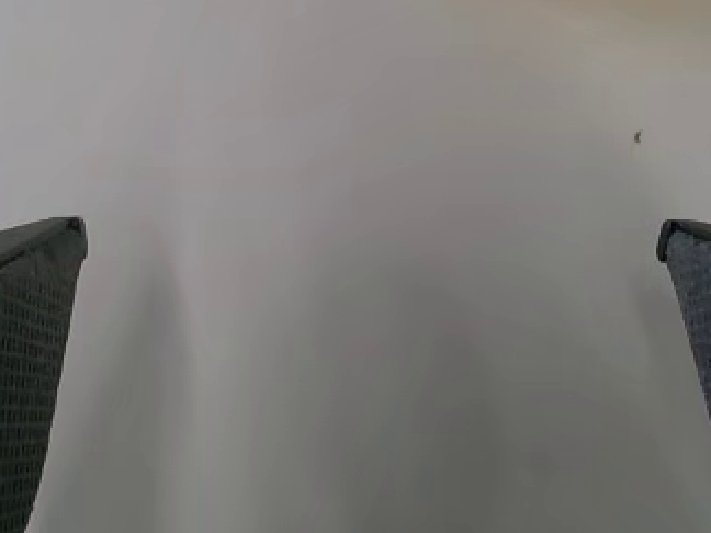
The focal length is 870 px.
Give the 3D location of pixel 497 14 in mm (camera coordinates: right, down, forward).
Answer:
(28, -50, 168)

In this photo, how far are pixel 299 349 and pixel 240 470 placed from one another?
0.019 meters

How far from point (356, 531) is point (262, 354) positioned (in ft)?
0.092

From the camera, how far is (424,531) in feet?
0.360

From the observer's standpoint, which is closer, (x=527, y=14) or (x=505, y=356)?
(x=505, y=356)

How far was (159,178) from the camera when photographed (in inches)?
5.66

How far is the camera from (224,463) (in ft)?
0.377

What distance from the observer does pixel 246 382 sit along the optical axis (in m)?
0.122

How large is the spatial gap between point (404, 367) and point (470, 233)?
25 millimetres

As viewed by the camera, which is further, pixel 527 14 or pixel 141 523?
pixel 527 14

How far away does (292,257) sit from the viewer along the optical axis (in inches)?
5.27

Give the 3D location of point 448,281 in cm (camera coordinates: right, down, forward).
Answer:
(1.4, 0.2, 13.0)

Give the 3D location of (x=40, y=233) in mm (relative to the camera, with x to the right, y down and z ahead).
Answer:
(-34, -4, 92)

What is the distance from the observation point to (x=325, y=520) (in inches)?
4.36

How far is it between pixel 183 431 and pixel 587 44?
103mm

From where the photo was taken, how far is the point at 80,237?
10.4cm

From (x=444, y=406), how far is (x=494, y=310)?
1.7cm

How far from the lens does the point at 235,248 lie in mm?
135

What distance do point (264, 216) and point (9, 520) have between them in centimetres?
7.0

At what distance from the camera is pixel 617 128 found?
14.9 centimetres
